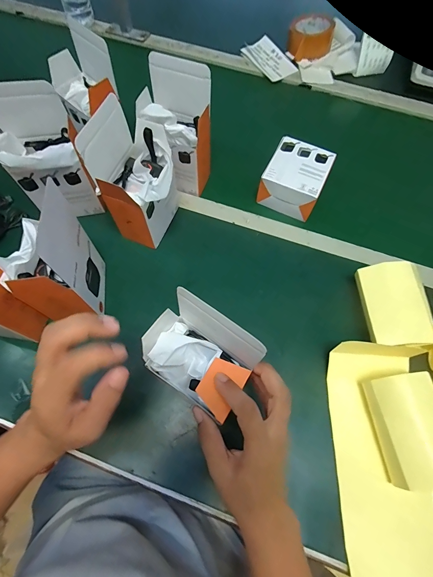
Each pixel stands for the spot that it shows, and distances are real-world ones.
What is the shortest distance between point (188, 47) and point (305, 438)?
862 mm

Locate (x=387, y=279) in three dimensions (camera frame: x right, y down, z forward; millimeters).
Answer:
(240, -13, 406)

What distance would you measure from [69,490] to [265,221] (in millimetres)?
559

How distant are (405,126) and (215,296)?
26.66 inches

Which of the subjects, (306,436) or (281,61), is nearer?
(306,436)

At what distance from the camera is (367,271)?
41.8 centimetres

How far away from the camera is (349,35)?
2.211 feet

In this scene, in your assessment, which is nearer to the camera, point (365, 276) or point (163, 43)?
point (365, 276)

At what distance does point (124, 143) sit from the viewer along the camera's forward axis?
0.41m

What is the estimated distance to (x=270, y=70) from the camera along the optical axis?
0.67 meters

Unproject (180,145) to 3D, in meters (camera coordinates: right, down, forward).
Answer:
(-0.056, -0.222, 0.450)

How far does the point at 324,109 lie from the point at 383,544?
887 mm

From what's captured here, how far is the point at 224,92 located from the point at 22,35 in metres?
0.54

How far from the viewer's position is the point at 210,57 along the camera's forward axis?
0.69 metres

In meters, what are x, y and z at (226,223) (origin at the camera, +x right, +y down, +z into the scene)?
(0.017, -0.113, 0.507)

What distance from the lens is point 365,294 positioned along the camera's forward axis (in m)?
0.41

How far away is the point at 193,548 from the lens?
364 millimetres

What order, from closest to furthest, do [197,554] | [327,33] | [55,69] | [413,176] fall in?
[197,554] → [55,69] → [327,33] → [413,176]

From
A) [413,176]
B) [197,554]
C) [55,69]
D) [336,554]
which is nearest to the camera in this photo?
[336,554]

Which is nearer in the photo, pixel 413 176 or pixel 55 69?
pixel 55 69

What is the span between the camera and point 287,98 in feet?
2.41

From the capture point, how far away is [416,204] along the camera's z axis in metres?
0.73

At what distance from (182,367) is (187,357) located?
0.043 ft
